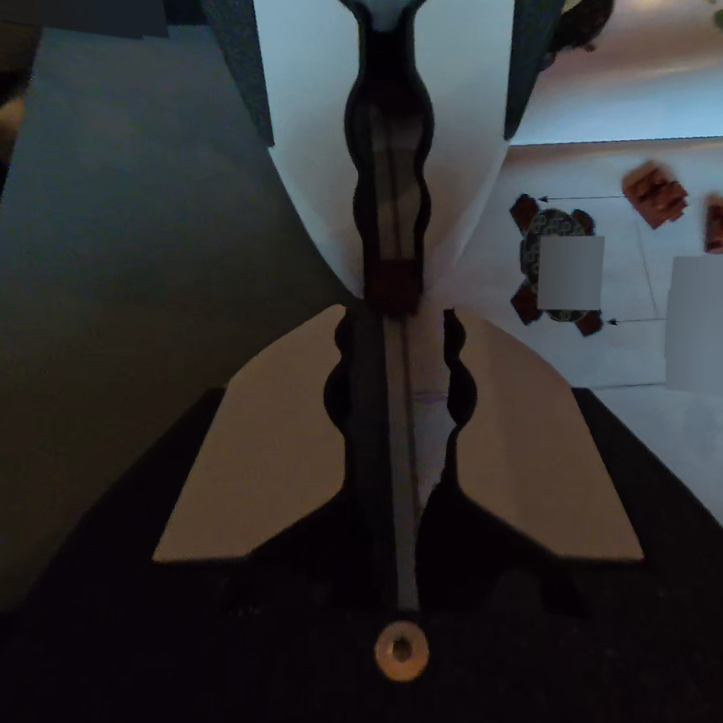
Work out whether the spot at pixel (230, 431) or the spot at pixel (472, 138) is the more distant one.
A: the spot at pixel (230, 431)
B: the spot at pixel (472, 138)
B

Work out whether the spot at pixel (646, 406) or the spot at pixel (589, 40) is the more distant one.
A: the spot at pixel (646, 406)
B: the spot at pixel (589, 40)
B

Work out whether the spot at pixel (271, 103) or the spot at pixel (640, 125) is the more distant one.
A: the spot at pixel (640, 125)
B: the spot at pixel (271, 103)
A

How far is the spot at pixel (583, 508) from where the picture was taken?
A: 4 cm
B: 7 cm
B

